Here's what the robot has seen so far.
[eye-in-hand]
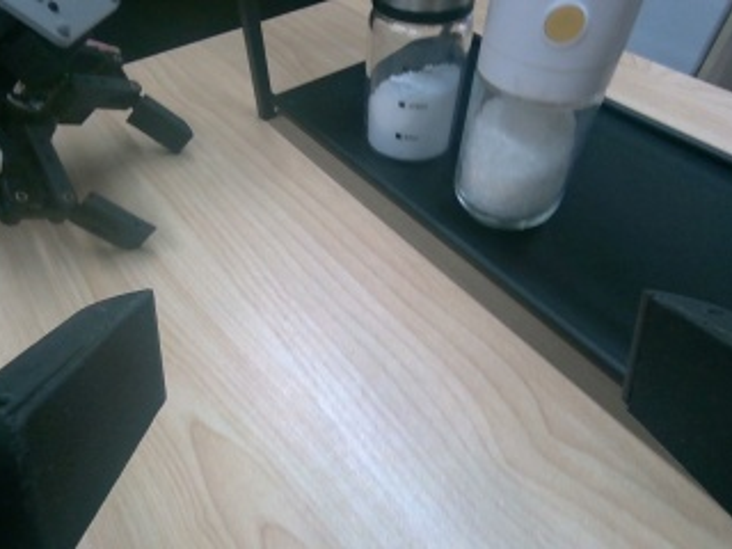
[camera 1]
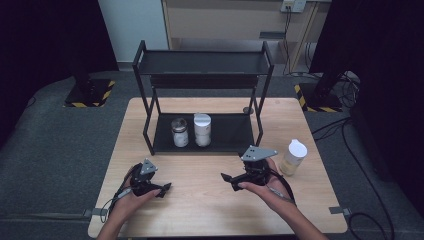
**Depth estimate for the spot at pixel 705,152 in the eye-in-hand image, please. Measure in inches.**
12.3 inches from the camera.

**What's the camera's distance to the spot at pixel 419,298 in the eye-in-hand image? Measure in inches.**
The depth is 10.2 inches.

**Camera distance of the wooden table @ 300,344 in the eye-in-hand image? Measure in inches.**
Approximately 9.4 inches.

